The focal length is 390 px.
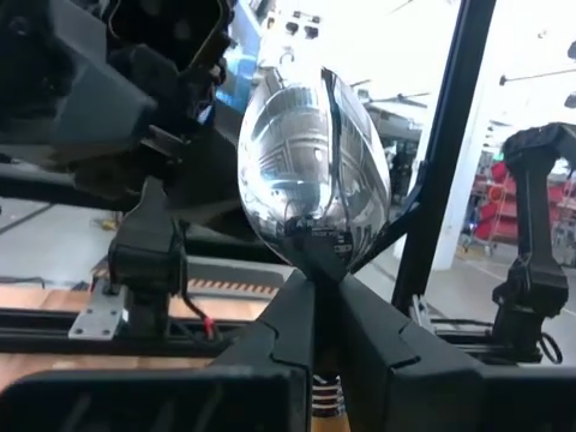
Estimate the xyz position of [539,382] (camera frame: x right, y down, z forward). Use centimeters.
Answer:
(2.3, 1.5, 3.5)

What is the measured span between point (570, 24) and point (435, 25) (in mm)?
1345

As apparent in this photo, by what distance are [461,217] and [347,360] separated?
180.41 inches

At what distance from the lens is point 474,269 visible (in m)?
4.692

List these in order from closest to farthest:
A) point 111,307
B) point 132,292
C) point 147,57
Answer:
point 147,57
point 132,292
point 111,307

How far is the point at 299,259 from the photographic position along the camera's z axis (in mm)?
99

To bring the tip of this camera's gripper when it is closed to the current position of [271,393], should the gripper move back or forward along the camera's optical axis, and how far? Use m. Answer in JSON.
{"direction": "back", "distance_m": 0.075}

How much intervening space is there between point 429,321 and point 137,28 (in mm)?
512

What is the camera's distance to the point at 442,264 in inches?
168.74

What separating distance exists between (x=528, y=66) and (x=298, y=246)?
520.6 cm

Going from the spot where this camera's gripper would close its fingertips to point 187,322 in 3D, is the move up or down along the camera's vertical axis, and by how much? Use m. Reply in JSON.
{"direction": "down", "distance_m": 0.127}

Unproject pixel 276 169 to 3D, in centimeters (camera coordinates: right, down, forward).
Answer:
(-0.3, -1.2, 10.6)

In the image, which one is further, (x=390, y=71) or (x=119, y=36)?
(x=390, y=71)

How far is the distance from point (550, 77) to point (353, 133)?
5172 mm

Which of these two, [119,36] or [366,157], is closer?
[366,157]

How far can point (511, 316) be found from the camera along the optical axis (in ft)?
2.119

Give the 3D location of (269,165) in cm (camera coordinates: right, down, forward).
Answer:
(-0.5, -1.4, 10.7)

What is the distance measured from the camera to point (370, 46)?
4678 millimetres

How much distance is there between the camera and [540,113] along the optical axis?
425.5 centimetres

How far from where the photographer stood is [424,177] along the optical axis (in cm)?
52.1

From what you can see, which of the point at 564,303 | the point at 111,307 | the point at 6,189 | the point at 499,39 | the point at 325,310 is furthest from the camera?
the point at 499,39

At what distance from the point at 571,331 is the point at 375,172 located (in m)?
4.121

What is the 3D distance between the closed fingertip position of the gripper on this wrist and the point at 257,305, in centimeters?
57.8

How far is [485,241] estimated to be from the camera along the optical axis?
4740 mm

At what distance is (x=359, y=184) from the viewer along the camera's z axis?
0.343 ft

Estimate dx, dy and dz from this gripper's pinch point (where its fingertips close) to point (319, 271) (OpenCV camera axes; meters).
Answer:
(-0.002, -0.006, -0.012)
